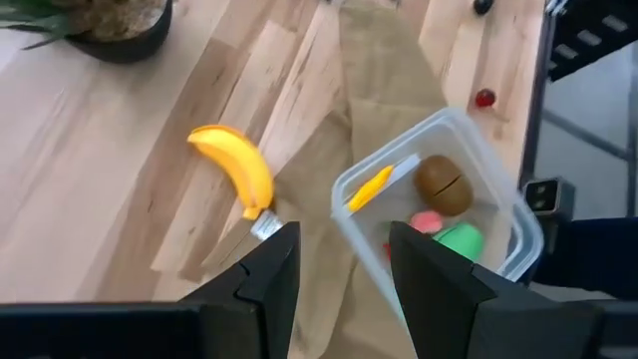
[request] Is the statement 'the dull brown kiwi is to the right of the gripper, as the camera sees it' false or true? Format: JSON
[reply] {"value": "true"}
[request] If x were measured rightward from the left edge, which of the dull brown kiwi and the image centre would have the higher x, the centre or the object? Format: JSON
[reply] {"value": "the object"}
